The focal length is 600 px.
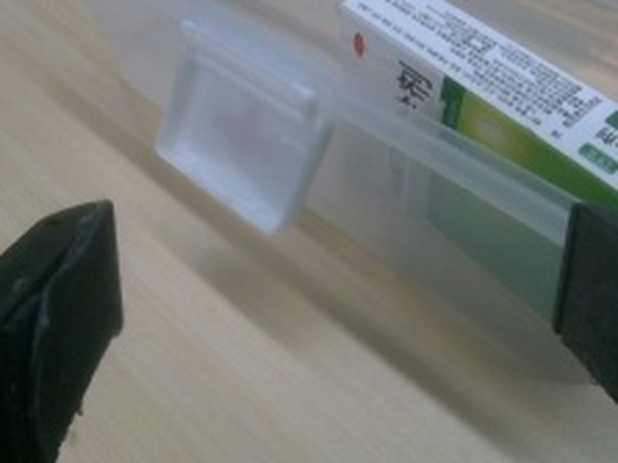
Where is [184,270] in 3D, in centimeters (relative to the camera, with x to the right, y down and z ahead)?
(-5.7, 1.8, 27.6)

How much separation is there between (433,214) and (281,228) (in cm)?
5.5

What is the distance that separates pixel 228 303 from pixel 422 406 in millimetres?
91

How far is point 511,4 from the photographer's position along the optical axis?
34.5cm

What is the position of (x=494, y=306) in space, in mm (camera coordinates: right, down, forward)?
(71, 28, 236)

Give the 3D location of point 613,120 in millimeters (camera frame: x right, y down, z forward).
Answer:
(87, -32, 173)

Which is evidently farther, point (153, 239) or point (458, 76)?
point (153, 239)

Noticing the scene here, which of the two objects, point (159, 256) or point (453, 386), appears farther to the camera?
point (159, 256)

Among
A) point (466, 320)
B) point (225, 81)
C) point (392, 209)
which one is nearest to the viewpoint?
point (225, 81)

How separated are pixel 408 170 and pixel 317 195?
2.76 inches

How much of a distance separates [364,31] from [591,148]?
8.6 centimetres

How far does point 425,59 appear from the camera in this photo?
19.3cm

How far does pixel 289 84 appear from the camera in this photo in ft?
0.643

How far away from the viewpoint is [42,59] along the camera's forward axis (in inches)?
13.75

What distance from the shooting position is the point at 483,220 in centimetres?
19.9

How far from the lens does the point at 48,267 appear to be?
75 mm

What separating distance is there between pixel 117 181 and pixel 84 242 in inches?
9.10

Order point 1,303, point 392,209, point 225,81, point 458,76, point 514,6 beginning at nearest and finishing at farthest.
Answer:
point 1,303 < point 458,76 < point 225,81 < point 392,209 < point 514,6

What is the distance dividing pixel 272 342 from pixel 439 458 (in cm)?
7.8

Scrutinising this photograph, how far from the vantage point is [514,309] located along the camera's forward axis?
0.230 m

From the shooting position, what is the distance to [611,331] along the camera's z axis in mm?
90

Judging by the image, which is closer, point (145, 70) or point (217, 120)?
point (217, 120)

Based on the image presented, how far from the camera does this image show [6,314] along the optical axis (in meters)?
0.065
